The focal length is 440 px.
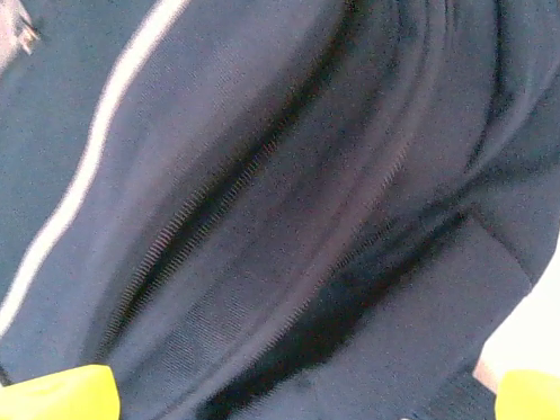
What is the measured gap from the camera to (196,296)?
15.9 centimetres

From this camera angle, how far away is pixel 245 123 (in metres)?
0.139

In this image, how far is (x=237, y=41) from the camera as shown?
13.9cm

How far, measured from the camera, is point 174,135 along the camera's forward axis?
0.145m

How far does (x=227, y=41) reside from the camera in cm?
14.1

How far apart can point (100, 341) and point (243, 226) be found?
0.072m

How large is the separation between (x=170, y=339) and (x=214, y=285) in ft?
0.094

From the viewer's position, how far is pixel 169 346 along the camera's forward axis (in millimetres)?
166

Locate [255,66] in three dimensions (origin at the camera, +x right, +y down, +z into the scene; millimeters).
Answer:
(-7, -44, 135)

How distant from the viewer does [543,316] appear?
180mm

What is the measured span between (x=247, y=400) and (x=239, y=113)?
0.113 m

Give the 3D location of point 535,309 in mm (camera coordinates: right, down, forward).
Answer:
(110, 43, 182)

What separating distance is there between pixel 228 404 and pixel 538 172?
0.160 metres

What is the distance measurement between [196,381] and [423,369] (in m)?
0.085

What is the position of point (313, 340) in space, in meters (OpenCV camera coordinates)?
(0.013, 0.052, 0.173)

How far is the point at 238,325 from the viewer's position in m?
0.156

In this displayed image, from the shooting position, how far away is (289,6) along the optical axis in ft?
0.437

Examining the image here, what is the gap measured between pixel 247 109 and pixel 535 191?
12.5cm
